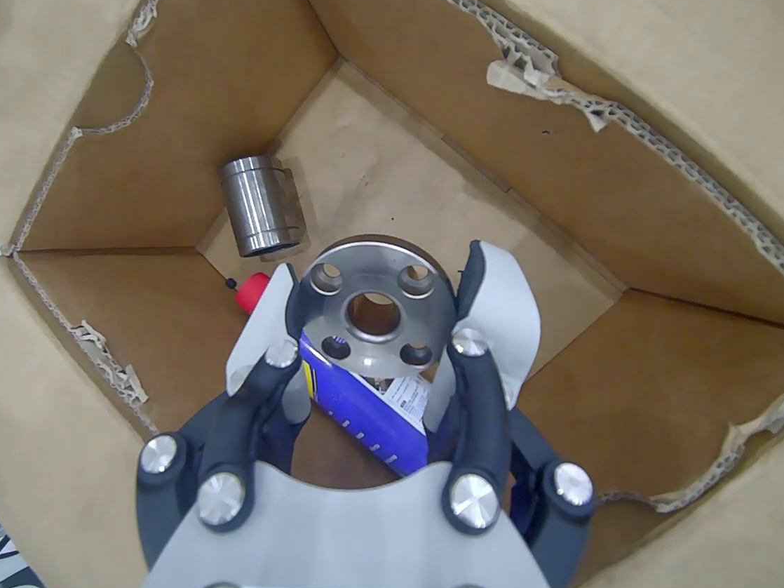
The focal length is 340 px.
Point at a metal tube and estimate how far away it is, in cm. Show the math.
Pixel: (263, 218)
Edges: (249, 156), (271, 252)
Apparent span = sqrt((271 - 249)^2 + (252 - 156)^2) = 98 px
Physical span: about 7.4 cm
Depth = focal length * physical span / apparent span = 340 * 7.4 / 98 = 25.7 cm
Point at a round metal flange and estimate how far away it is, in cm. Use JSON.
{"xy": [384, 285], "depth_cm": 11.4}
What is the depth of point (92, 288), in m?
0.20
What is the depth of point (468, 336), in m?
0.08
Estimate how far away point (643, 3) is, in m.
0.09
